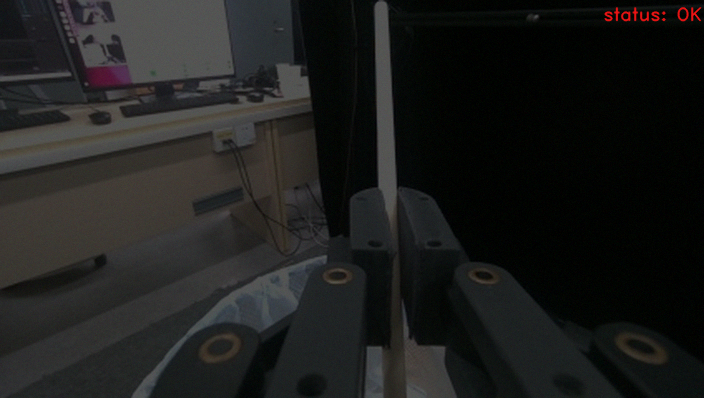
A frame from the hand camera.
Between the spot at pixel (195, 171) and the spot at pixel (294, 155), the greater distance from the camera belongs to the spot at pixel (294, 155).
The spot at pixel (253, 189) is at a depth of 1.57 meters.
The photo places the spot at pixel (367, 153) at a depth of 1.43 meters.
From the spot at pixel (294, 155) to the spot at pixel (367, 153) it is 0.39 meters.
